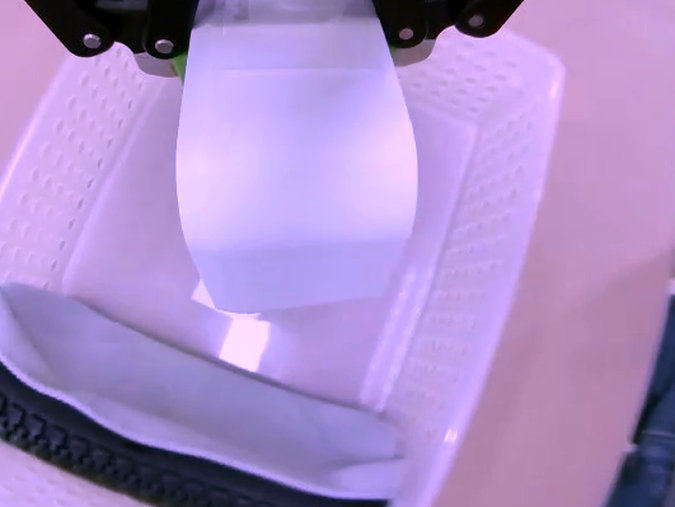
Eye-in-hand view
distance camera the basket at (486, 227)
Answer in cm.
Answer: Roughly 21.3 centimeters.
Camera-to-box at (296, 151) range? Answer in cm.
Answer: Roughly 8.7 centimeters.
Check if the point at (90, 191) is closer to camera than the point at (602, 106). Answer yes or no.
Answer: Yes.
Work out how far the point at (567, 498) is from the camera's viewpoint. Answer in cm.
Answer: Roughly 25.1 centimeters.
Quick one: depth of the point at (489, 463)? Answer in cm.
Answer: Roughly 24.6 centimeters.
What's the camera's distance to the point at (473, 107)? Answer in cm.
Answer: Roughly 24.2 centimeters.
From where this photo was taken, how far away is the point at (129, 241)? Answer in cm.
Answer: Roughly 22.9 centimeters.
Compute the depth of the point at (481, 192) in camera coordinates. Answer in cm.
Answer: Roughly 23.1 centimeters.
